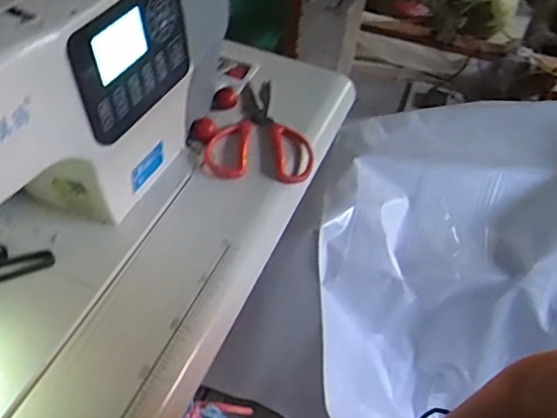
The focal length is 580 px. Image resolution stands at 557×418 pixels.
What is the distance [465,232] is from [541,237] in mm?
114

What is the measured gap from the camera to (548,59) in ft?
6.00

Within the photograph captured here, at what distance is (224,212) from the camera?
605 millimetres

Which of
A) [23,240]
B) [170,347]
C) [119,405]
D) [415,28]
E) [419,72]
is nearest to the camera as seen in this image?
[119,405]

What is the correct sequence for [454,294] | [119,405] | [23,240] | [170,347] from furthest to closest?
[454,294] > [23,240] > [170,347] > [119,405]

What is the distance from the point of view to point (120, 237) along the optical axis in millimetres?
584

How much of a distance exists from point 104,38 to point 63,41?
0.08 metres

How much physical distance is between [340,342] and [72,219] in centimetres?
41.7

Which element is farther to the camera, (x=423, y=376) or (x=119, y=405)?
(x=423, y=376)

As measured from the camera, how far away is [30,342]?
19.83 inches

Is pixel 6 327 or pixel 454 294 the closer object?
pixel 6 327

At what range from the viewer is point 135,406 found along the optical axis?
46.3 cm

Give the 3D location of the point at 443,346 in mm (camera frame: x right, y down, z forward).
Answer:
(262, 217, 922)

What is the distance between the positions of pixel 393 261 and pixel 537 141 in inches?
13.99

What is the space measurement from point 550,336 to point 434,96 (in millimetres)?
1283

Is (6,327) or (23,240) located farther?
(23,240)

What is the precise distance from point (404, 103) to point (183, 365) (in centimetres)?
176.7

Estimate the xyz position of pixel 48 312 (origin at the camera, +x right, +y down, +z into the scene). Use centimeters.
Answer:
(-20.7, 9.3, 51.9)

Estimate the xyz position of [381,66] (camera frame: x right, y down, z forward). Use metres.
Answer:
(0.396, -0.547, 2.247)

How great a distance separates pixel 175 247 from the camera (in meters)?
0.56

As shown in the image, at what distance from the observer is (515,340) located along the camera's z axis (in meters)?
0.89

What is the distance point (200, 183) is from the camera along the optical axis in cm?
63.8

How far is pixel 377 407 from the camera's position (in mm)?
829
